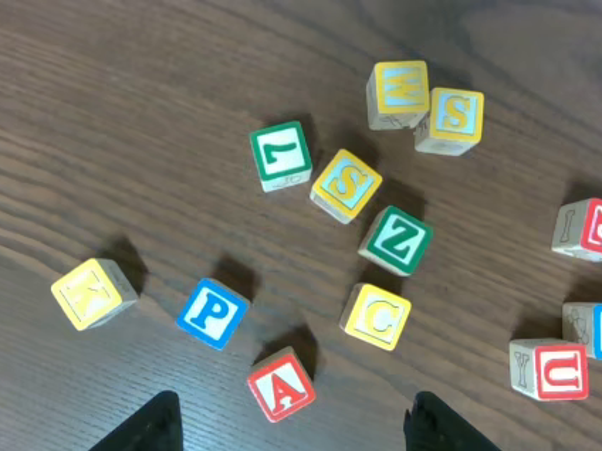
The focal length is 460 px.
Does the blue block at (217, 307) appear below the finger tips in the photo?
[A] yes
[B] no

B

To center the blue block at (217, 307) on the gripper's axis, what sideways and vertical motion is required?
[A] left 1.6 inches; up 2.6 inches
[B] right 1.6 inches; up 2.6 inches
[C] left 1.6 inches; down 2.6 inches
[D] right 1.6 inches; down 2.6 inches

C

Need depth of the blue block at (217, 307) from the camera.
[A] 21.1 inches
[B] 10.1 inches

B

